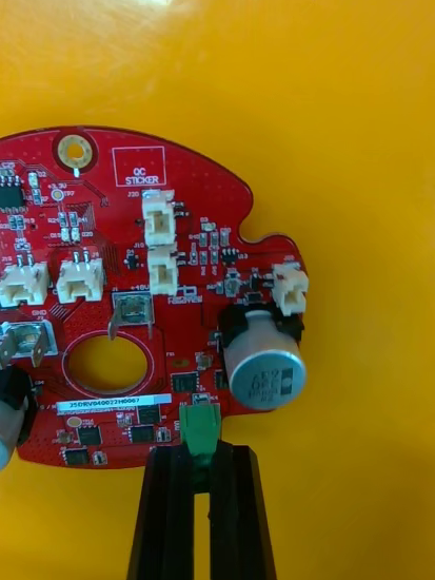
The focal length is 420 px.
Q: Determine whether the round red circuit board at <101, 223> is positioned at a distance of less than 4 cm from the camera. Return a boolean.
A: False
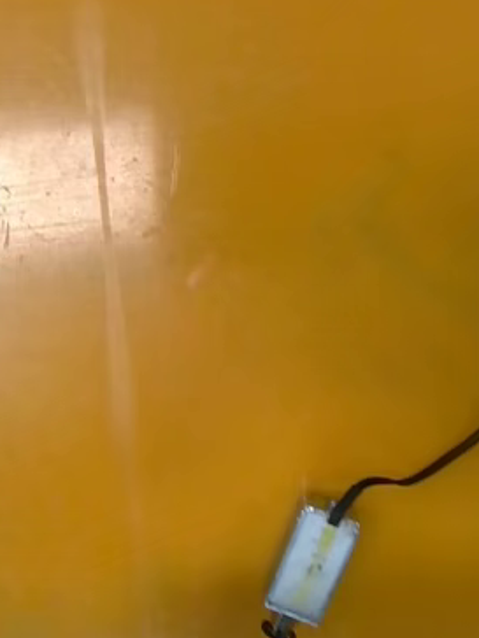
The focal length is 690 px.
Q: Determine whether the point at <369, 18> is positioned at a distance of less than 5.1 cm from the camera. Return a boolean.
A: False
